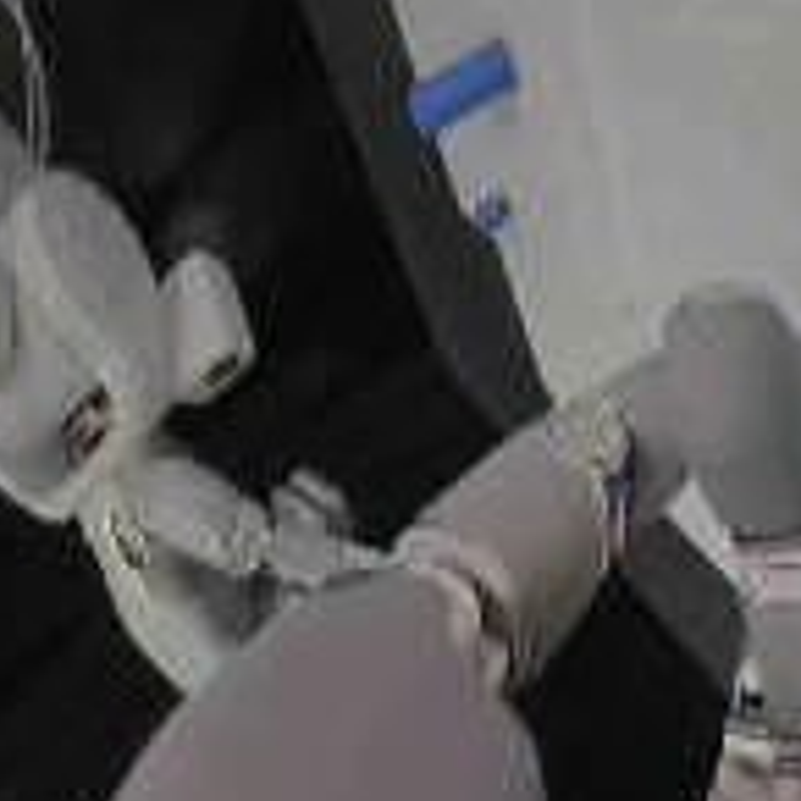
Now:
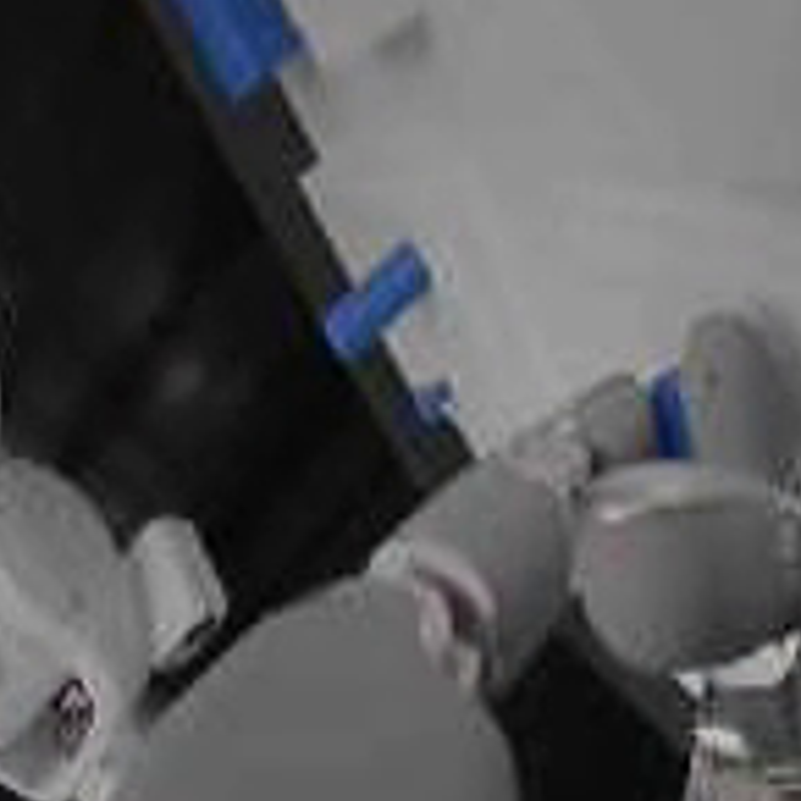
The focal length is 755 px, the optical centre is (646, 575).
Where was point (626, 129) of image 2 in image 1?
out of view
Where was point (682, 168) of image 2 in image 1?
out of view
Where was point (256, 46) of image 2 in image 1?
out of view
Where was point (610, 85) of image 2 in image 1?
out of view
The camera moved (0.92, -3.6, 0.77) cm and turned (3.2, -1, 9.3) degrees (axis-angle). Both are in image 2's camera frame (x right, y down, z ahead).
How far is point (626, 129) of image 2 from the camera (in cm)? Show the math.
Same point in image 1: out of view, so can't triangulate
Estimated depth ≈ 12.3 cm
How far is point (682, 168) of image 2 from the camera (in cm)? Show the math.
Same point in image 1: out of view, so can't triangulate
Estimated depth ≈ 11.8 cm
